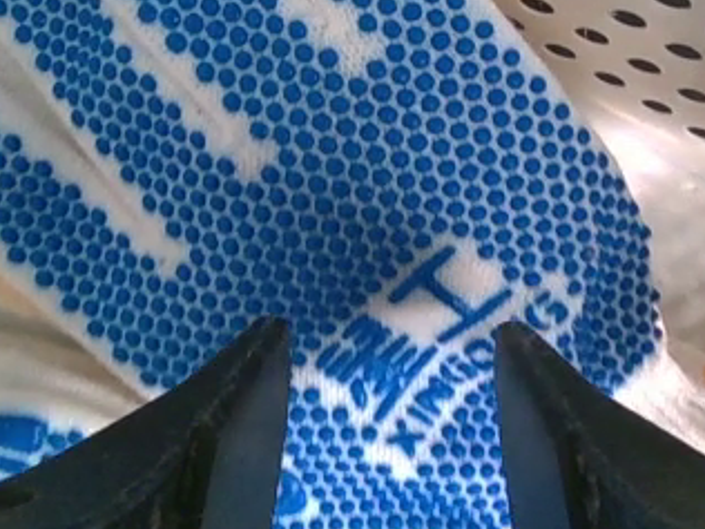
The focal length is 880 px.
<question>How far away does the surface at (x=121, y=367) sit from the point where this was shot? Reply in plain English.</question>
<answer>Its depth is about 17.7 centimetres.</answer>
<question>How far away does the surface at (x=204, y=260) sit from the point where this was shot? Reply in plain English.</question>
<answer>Its depth is about 16.8 centimetres.</answer>
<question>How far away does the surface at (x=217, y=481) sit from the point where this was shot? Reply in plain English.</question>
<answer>Its depth is about 8.6 centimetres.</answer>
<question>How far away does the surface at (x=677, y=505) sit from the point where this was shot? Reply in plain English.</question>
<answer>Its depth is about 7.2 centimetres.</answer>
